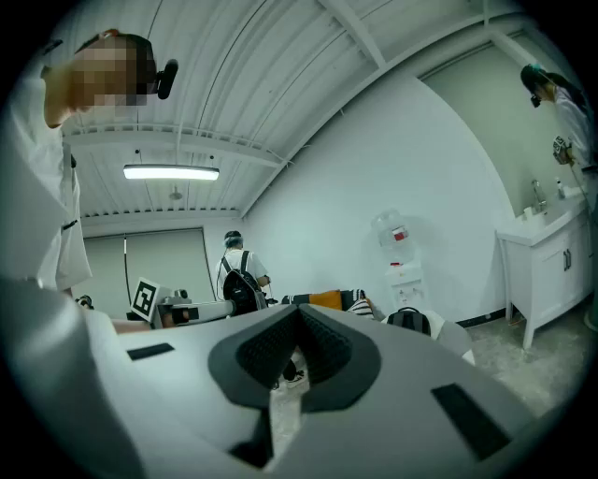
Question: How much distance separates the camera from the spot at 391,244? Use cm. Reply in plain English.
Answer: In camera coordinates, the spot at 391,244 has a depth of 102.2 cm.

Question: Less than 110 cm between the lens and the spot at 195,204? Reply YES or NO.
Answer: NO

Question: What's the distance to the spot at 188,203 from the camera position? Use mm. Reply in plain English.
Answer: The camera is separated from the spot at 188,203 by 2468 mm.

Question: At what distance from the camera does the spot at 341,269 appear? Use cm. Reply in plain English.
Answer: The camera is separated from the spot at 341,269 by 168.7 cm.

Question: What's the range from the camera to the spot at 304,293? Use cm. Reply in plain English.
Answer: The estimated depth of the spot at 304,293 from the camera is 215.5 cm.

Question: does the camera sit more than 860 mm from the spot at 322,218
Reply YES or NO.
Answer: YES

